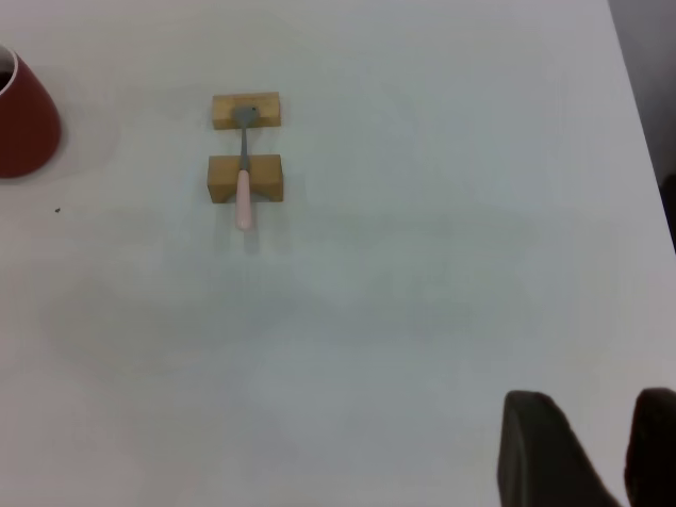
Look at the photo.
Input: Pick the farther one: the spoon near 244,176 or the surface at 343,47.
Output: the surface at 343,47
